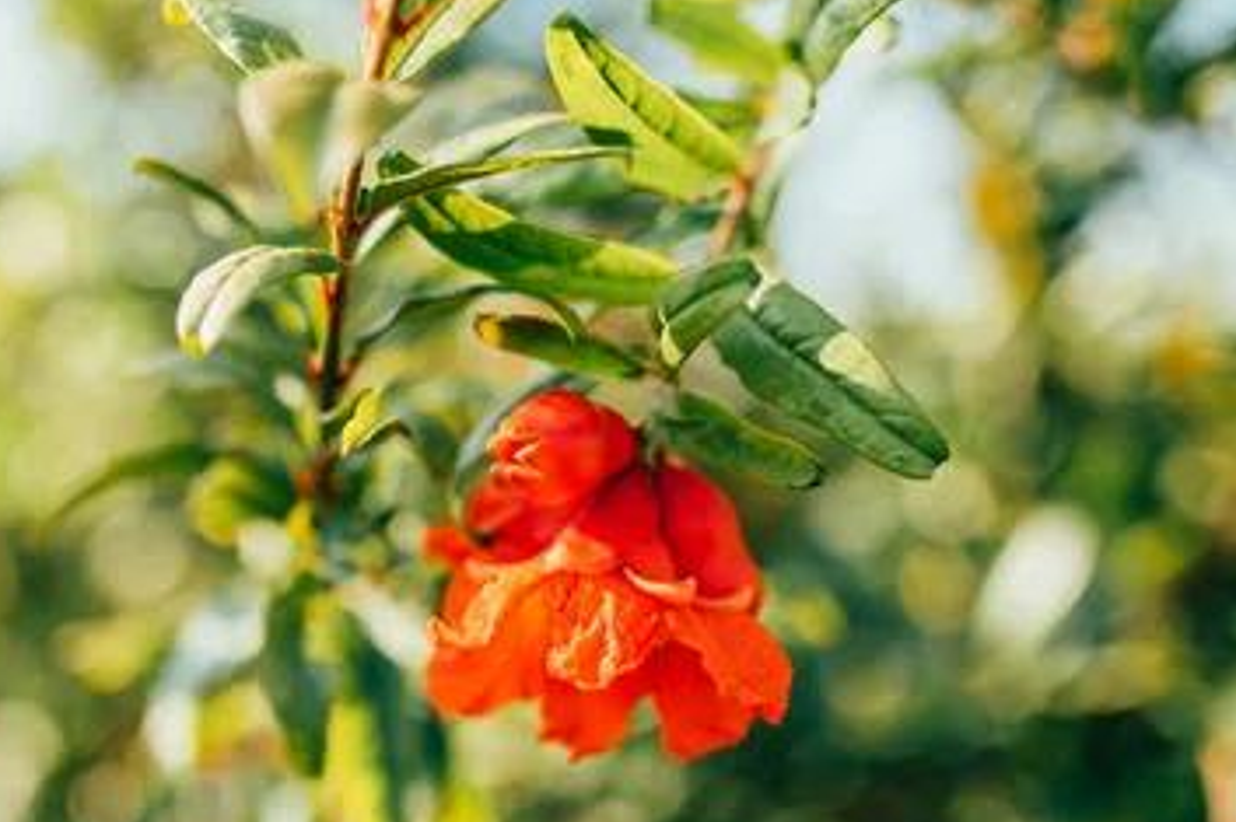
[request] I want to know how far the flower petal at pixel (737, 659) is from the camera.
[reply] Approximately 0.215 m.
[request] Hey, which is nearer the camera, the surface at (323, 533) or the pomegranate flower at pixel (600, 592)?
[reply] The pomegranate flower at pixel (600, 592).
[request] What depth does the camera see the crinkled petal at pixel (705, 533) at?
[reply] Approximately 0.225 m.
